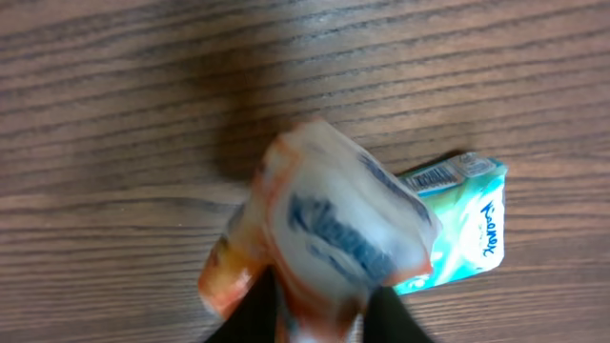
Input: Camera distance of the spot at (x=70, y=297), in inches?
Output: Roughly 6.0 in.
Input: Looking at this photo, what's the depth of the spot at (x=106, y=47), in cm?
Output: Depth: 11.4 cm.
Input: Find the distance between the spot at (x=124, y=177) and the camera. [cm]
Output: Roughly 13.3 cm from the viewpoint.
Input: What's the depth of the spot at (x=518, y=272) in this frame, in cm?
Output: Its depth is about 18.3 cm.
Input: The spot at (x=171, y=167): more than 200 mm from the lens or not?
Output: No
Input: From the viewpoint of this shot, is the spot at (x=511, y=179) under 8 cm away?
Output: No
